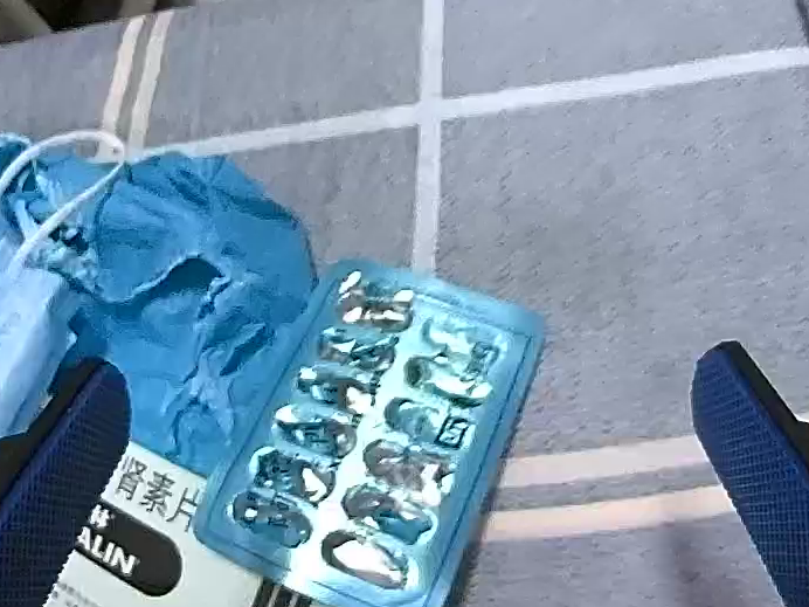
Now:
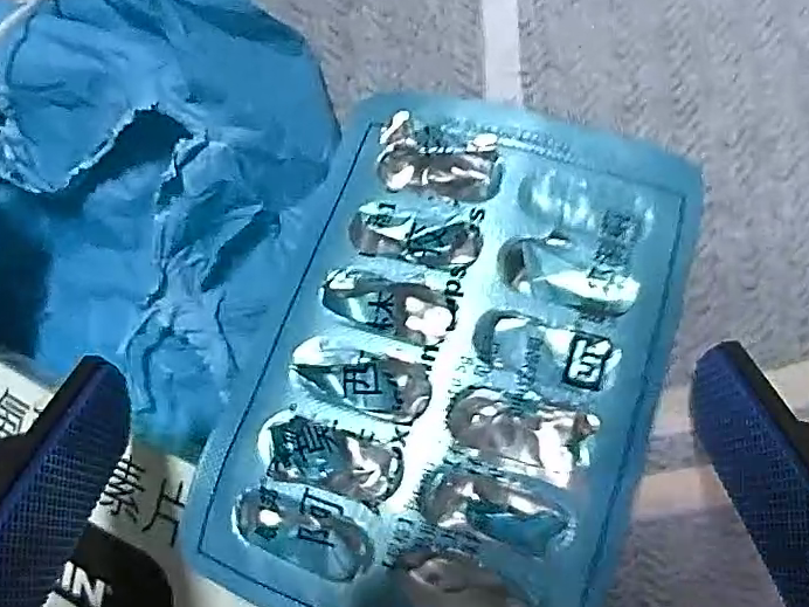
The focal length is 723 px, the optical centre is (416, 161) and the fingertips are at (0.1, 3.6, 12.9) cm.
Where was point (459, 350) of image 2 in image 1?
[375, 419]
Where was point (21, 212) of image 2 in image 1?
[96, 312]
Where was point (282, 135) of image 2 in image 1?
[279, 281]
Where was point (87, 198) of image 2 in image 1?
[144, 308]
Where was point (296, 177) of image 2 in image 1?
[286, 308]
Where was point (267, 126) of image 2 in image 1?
[270, 275]
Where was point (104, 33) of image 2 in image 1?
[166, 201]
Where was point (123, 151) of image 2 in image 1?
[172, 280]
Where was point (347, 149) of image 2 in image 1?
[320, 293]
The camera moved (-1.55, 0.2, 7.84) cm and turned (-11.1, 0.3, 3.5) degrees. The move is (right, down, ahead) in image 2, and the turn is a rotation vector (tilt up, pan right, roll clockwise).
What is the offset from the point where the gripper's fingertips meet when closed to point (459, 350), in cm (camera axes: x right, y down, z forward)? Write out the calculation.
Match in image 1: (375, 419)
Lens distortion: too large to triangulate
Depth by eye ≈ 10.9 cm
Right of the camera = (x - centre x) · depth / focal length = (459 - 416) · 10.9 / 723 = 0.6 cm
Down from the camera = (y - centre y) · depth / focal length = (350 - 161) · 10.9 / 723 = 2.8 cm
From the fingertips = (right, down, depth) - fingertips = (0.6, 2.8, 10.9) - (0.1, 3.6, 12.9) = (0.5, -0.8, -2.0) cm
Between the fingers? maybe
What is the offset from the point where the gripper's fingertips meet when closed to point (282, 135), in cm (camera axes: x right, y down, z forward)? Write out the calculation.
Match in image 1: (279, 281)
Lens distortion: too large to triangulate
Depth by eye ≈ 13.5 cm
Right of the camera = (x - centre x) · depth / focal length = (282 - 416) · 13.5 / 723 = -2.5 cm
Down from the camera = (y - centre y) · depth / focal length = (135 - 161) · 13.5 / 723 = -0.5 cm
From the fingertips = (right, down, depth) - fingertips = (-2.5, -0.5, 13.5) - (0.1, 3.6, 12.9) = (-2.6, -4.1, 0.6) cm
Between the fingers? no
